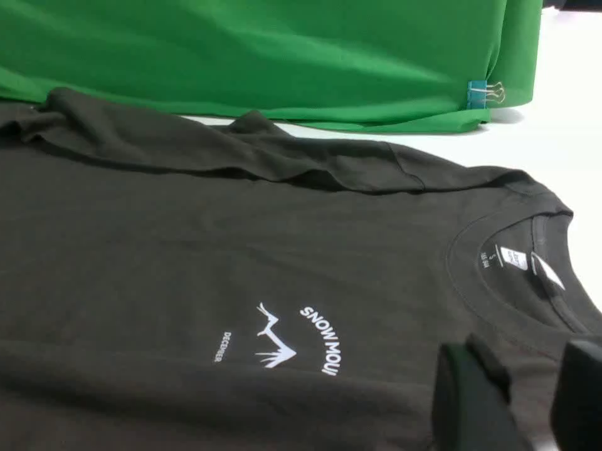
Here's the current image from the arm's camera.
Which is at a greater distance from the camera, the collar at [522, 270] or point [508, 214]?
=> Point [508, 214]
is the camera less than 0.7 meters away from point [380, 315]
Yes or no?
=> Yes
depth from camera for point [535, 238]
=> 0.451 meters
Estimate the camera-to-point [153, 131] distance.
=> 0.611 meters
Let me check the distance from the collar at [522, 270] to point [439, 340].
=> 0.102 meters
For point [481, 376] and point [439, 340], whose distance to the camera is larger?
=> Point [439, 340]
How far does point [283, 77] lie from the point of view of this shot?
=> 0.647 meters
